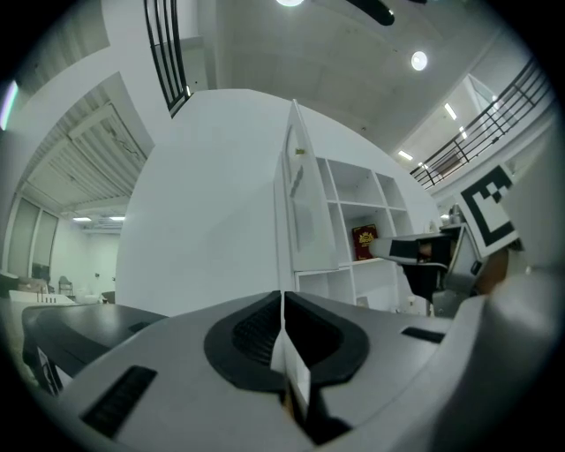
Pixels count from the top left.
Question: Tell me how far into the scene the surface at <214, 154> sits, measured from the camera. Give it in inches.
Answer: About 36.9 in

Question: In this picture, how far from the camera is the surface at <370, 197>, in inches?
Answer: About 34.9 in

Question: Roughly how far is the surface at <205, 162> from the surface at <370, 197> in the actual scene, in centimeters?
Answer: About 128.8 cm

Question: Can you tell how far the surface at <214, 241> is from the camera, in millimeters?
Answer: About 733 mm

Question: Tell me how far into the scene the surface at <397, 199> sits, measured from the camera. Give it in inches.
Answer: About 35.1 in

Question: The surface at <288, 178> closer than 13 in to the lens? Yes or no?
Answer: No

